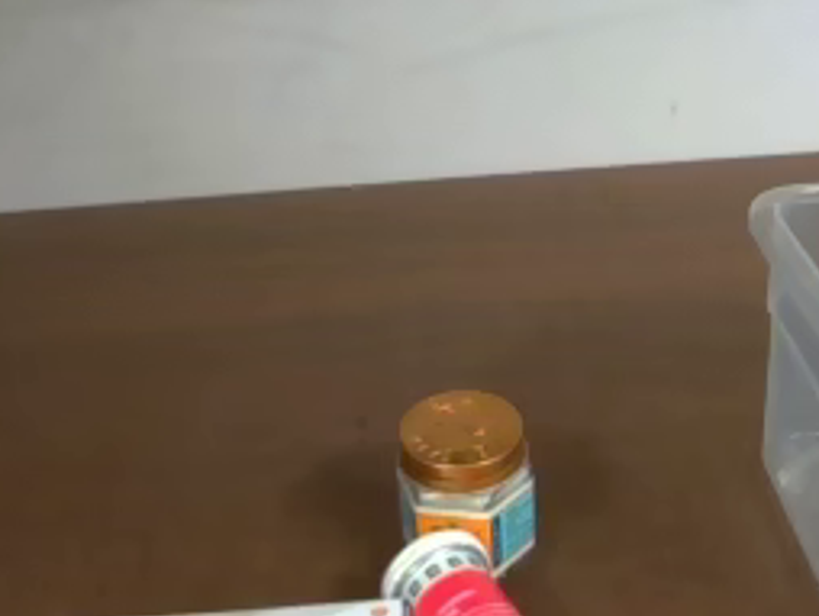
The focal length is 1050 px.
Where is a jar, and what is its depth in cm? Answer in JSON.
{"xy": [465, 475], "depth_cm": 31.6}
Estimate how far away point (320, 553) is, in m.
0.36
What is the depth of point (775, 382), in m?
0.34
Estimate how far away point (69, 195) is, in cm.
62.5
